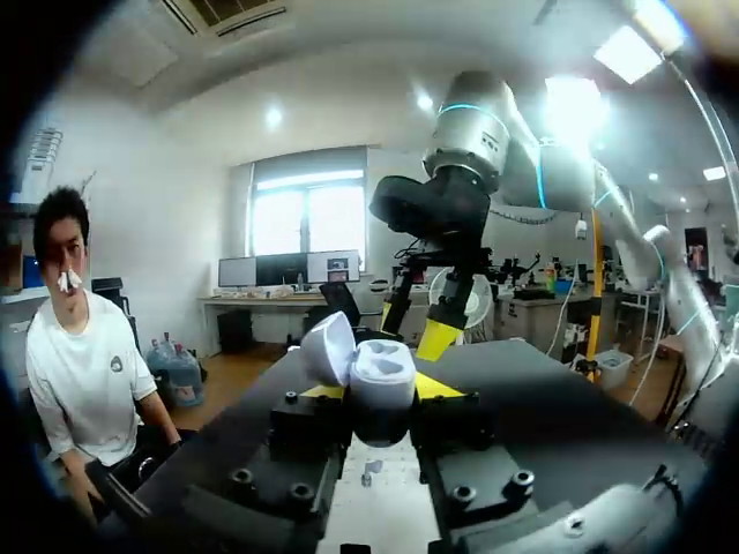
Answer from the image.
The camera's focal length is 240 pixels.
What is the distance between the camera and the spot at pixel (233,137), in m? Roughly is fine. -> roughly 2.05 m
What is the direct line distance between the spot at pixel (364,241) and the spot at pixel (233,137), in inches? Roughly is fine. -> roughly 82 in
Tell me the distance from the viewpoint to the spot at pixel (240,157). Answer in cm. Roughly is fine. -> roughly 251 cm
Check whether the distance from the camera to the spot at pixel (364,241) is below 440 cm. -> yep
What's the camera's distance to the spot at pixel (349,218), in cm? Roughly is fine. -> roughly 296 cm
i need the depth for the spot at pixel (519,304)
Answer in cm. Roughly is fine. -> roughly 140 cm
